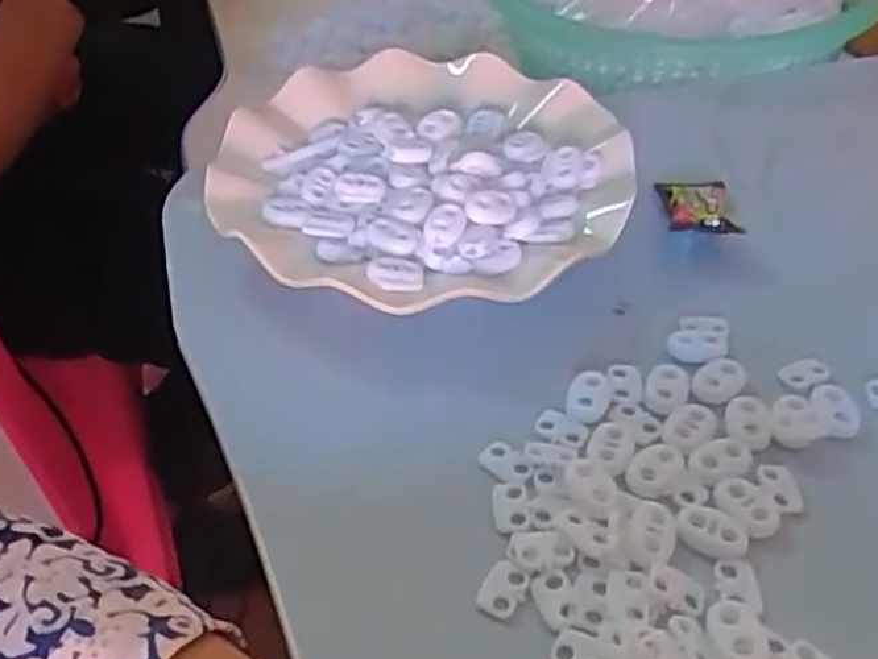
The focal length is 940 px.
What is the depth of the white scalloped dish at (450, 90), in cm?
42.4
